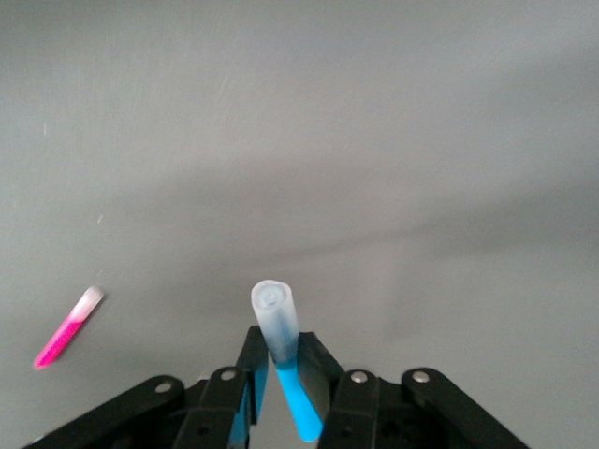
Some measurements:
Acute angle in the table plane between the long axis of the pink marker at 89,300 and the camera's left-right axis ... 48°
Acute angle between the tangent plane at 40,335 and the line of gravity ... 90°
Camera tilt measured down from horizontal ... 66°
